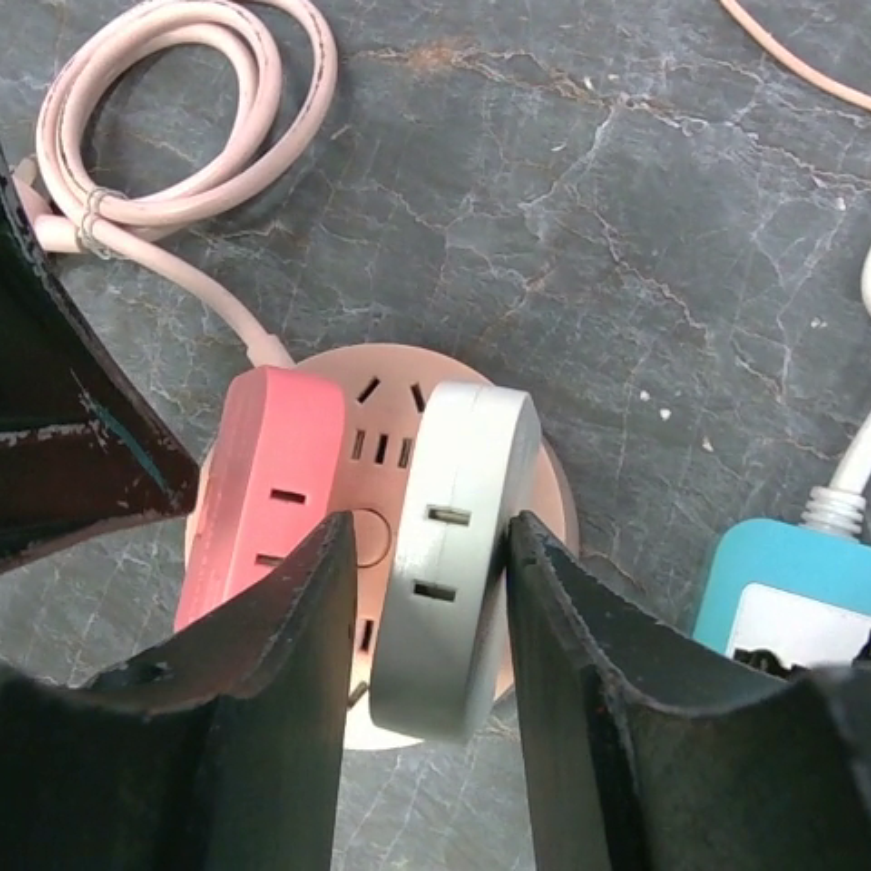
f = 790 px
Out of the blue cube socket and the white adapter at pixel column 440, row 645, the TCP is closer to the white adapter.
